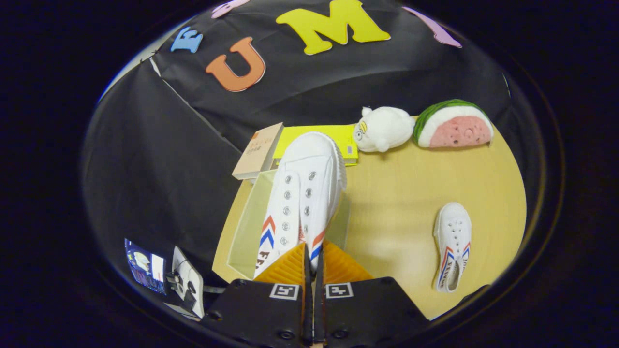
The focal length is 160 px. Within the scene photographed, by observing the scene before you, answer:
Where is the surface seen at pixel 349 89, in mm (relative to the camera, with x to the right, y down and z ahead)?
(141, -407, 514)

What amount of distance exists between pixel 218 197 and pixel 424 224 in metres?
1.057

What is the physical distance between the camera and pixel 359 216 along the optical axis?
0.369 meters

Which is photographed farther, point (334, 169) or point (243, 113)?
point (243, 113)

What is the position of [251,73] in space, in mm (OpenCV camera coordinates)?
(-273, -524, 487)

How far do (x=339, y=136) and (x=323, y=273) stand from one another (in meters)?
0.474

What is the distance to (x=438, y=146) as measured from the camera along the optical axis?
34.4 centimetres

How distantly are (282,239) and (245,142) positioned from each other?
925 mm

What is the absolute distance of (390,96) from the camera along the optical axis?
0.496m

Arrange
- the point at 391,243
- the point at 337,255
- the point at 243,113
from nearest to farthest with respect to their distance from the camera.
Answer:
1. the point at 337,255
2. the point at 391,243
3. the point at 243,113

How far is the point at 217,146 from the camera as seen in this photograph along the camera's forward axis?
0.846 meters

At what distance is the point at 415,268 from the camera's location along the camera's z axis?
22.0 cm

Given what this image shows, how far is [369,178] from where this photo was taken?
1.383 feet

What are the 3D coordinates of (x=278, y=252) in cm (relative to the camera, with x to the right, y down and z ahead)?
(-3.3, 8.0, 12.8)

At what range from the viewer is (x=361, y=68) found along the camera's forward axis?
0.416m

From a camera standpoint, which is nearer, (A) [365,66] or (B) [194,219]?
(A) [365,66]

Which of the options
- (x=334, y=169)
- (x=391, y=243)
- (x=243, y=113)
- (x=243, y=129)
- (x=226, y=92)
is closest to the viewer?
(x=334, y=169)

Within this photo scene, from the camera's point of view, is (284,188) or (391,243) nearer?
(284,188)

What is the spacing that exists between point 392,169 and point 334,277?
1.310 ft

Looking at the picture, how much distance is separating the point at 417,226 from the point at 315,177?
0.307 meters

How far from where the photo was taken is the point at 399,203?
34.2cm

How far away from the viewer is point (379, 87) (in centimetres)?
47.3

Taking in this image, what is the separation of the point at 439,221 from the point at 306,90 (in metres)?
0.679
